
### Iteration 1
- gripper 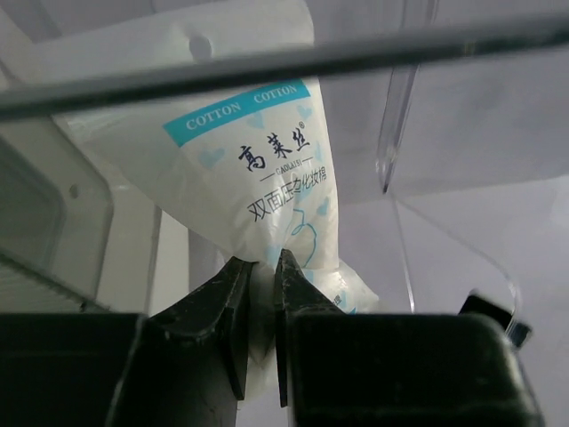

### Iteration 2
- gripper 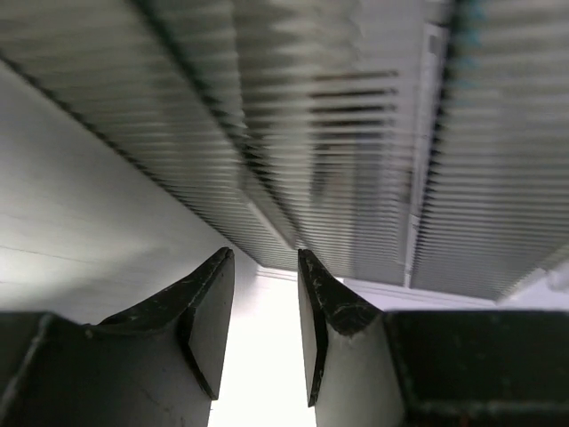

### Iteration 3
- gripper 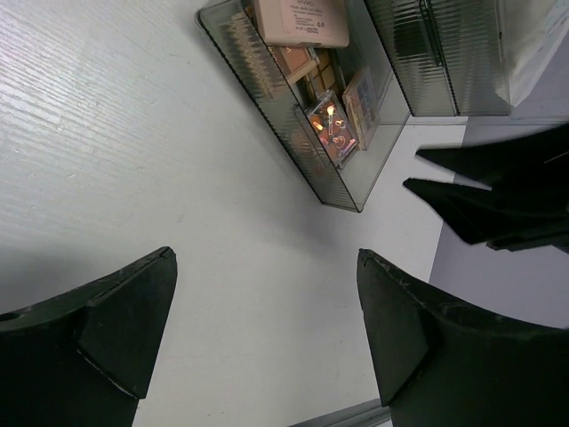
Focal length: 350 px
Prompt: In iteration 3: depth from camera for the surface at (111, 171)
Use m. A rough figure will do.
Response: 0.22

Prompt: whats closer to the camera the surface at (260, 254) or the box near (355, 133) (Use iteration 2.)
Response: box near (355, 133)

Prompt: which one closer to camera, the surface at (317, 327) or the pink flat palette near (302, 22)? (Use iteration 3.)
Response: pink flat palette near (302, 22)

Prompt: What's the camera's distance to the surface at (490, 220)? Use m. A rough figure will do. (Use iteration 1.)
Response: 0.73

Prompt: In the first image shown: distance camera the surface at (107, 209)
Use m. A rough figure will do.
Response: 0.45

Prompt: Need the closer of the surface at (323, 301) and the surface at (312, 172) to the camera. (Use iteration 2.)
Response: surface at (323, 301)

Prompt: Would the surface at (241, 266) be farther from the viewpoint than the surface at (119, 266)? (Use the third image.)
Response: Yep.

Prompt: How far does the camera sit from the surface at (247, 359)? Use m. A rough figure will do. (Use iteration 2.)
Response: 0.27

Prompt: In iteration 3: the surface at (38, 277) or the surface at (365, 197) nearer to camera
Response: surface at (38, 277)

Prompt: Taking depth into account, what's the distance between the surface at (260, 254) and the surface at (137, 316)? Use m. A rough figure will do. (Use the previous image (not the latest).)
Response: 0.16

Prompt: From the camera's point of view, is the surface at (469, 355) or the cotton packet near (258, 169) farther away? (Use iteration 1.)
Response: cotton packet near (258, 169)

